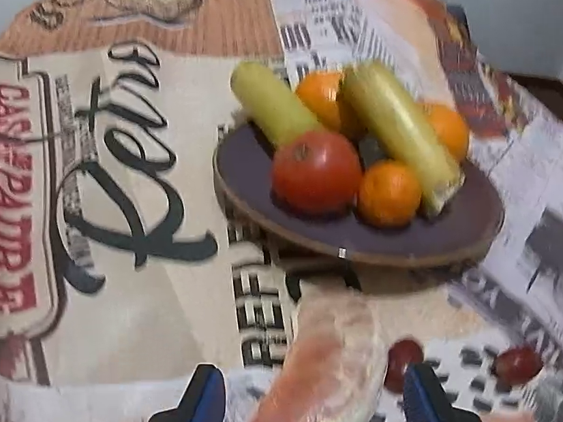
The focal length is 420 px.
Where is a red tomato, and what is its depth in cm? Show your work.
Pixel: (317, 171)
Edges: (271, 172), (362, 172)
Size in the image = 362 - 271 = 91 px
Actual size ≈ 5.0 cm
Distance from the camera = focal length · actual size / size in the image = 420 · 5.0 / 91 = 23.1 cm
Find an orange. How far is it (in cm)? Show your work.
Pixel: (389, 198)
Edges: (389, 160), (389, 226)
Size in the image = 226 - 160 = 66 px
Actual size ≈ 3.8 cm
Distance from the camera = focal length · actual size / size in the image = 420 · 3.8 / 66 = 24.2 cm
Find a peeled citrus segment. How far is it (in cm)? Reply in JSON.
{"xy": [321, 398], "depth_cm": 16.4}
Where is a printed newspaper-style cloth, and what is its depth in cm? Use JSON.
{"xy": [29, 290], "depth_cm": 19.2}
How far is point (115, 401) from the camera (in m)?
0.17
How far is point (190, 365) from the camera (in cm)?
18.3
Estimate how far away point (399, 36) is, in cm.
42.4
